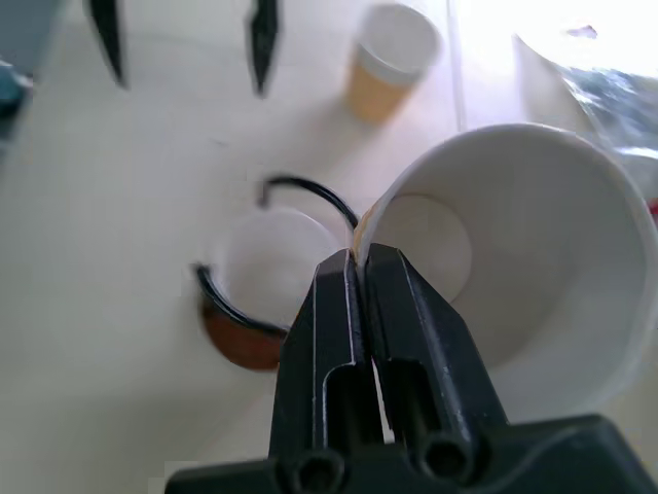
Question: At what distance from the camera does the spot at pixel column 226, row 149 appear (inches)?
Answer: It's 13.5in away.

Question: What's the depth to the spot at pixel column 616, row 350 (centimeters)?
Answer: Close to 9.0cm.

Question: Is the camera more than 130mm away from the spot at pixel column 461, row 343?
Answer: no

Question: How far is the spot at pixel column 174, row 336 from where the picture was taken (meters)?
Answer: The depth is 0.276m.

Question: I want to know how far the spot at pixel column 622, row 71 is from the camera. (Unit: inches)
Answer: Depth: 17.9in.

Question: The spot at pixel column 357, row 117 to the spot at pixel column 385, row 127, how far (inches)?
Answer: Somewhere around 1.2in.

